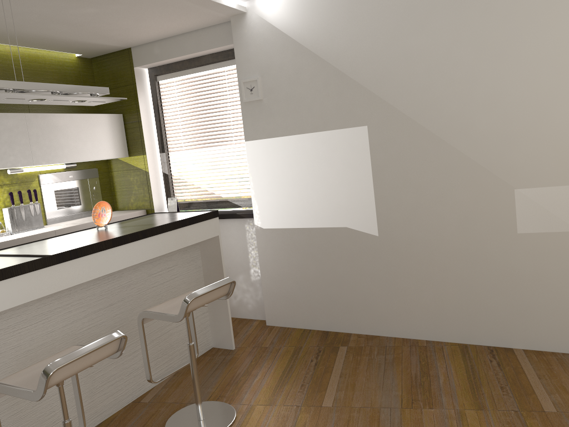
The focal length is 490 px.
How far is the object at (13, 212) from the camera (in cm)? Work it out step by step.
Edges: (9, 192), (15, 233)
Physical span ~ 34.4 cm
Span in the image = sqrt((15 - 9)**2 + (233 - 192)**2) = 41 px
Distance = focal length * physical span / span in the image = 490 * 34.4 / 41 = 411.1 cm
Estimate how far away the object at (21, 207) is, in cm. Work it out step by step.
Edges: (19, 190), (23, 220)
Physical span ~ 25.4 cm
Span in the image = sqrt((23 - 19)**2 + (220 - 190)**2) = 30 px
Distance = focal length * physical span / span in the image = 490 * 25.4 / 30 = 414.9 cm
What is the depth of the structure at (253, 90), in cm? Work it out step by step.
Edges: (251, 78), (253, 100)
Physical span ~ 18.6 cm
Span in the image = sqrt((253 - 251)**2 + (100 - 78)**2) = 22 px
Distance = focal length * physical span / span in the image = 490 * 18.6 / 22 = 414.3 cm
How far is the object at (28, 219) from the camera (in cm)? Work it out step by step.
Edges: (4, 221), (42, 215)
Physical span ~ 33.1 cm
Span in the image = sqrt((42 - 4)**2 + (221 - 215)**2) = 38 px
Distance = focal length * physical span / span in the image = 490 * 33.1 / 38 = 426.8 cm
